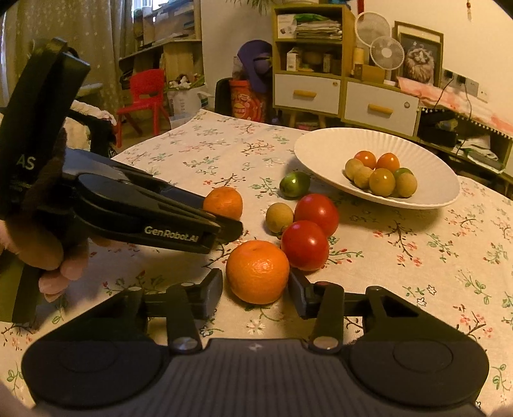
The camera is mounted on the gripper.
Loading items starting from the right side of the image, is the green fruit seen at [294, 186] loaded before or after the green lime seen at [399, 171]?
after
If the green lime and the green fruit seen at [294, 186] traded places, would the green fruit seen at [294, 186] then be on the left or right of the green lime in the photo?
right
